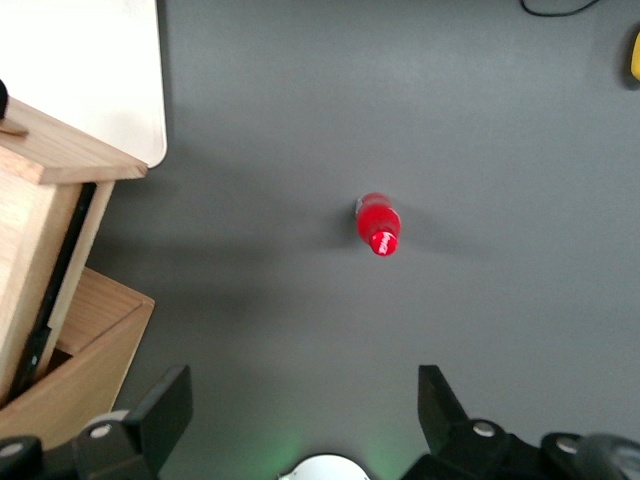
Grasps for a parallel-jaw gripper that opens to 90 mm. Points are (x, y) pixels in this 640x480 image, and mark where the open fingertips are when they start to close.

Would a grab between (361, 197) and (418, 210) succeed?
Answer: No

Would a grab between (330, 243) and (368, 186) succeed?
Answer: No

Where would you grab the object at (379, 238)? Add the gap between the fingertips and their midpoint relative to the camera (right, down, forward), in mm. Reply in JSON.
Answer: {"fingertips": [[355, 227], [411, 237]], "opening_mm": 62, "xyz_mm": [64, -8, 418]}

